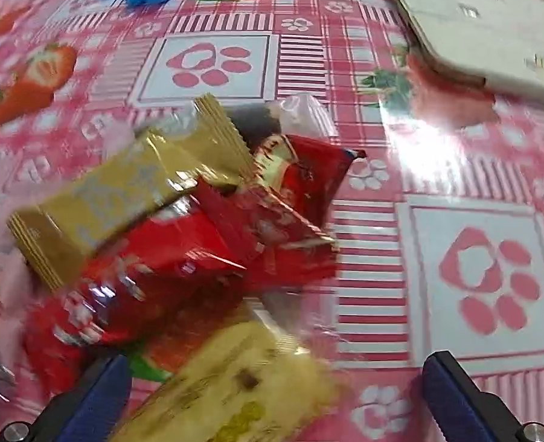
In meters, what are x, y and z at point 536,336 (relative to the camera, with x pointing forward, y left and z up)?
(0.113, -0.103, -0.043)

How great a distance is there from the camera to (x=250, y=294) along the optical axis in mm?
119

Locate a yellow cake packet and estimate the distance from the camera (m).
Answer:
(212, 429), 0.089 m

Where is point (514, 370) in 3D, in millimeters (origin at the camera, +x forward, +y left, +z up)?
(107, -89, -53)

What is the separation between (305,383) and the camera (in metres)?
0.096

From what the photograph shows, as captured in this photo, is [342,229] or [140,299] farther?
[342,229]

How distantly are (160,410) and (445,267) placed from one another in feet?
0.360

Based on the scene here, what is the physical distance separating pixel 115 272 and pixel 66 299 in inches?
0.76

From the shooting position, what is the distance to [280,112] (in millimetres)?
153

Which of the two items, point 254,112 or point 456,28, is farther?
point 456,28

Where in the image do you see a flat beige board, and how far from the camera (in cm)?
(502, 18), 22.3 cm

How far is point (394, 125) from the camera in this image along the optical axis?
165mm

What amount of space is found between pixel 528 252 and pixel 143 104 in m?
0.193

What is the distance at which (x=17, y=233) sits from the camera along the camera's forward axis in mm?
117

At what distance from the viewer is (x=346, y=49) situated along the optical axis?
7.80 inches

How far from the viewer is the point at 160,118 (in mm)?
169

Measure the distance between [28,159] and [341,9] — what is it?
0.214 meters

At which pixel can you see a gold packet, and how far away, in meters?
(115, 199), 0.124 meters

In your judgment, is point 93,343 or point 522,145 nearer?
point 93,343

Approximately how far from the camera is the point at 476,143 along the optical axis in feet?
0.531
